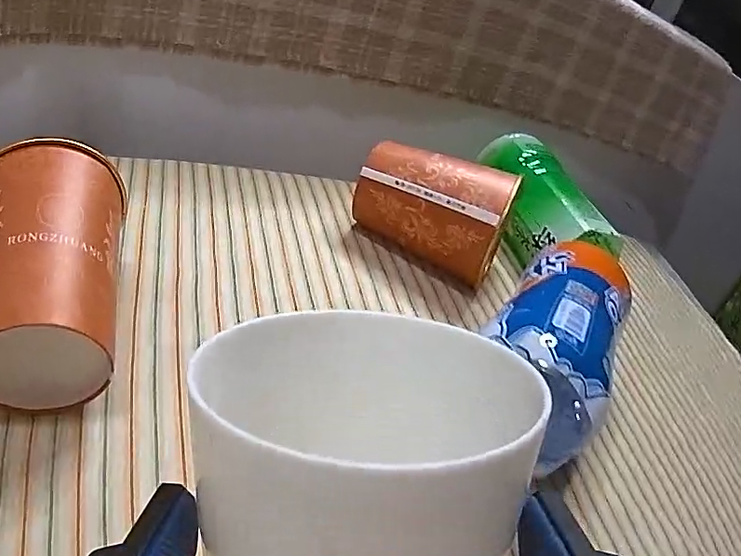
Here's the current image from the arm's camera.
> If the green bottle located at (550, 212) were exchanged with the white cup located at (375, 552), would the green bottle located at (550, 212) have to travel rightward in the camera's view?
No
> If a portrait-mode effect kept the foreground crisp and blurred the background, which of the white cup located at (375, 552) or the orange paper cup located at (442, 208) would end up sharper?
The white cup
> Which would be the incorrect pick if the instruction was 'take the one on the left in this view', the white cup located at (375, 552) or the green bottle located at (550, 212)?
The green bottle
